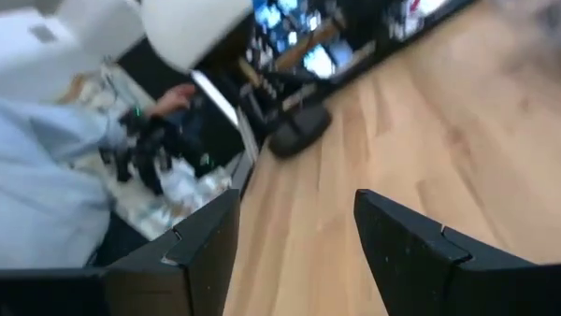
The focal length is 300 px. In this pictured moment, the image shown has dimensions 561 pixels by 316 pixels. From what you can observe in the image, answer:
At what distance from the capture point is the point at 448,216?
0.282 m

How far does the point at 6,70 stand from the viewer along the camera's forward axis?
272.2 centimetres

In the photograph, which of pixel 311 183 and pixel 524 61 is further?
pixel 311 183

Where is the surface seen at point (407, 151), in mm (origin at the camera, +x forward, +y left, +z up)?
(387, -160, 8)

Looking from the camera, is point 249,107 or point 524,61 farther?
point 249,107

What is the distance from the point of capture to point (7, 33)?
2.821 metres

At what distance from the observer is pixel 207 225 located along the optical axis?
0.076 m

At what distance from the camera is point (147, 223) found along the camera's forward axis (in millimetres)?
2710

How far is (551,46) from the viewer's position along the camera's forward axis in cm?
35.2

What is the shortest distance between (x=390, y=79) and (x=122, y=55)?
329.0cm

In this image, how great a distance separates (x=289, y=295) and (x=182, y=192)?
2847 mm

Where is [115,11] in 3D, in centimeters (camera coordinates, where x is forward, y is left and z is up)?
(312.3, 173.2, 153.5)

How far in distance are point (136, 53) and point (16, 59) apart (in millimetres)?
1064

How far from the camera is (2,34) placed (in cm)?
279.4

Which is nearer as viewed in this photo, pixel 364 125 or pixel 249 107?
pixel 364 125

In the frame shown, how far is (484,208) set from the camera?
0.262 meters

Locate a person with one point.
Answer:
(34, 175)

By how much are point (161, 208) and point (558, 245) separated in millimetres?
2955
